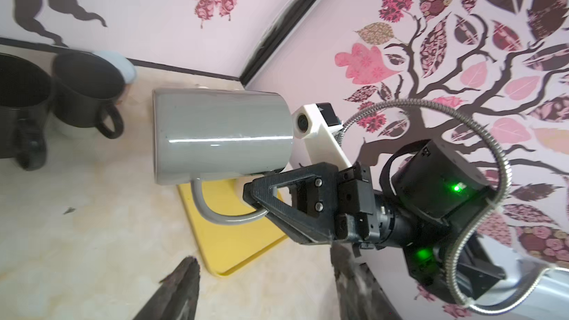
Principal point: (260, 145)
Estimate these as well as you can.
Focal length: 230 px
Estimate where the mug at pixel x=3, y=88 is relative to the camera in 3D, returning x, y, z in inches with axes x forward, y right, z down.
(11.7, -13.2, -2.3)
